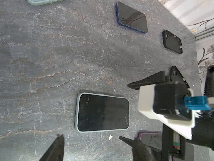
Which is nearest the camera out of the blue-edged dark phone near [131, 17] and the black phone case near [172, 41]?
the blue-edged dark phone
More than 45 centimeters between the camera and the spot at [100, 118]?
no
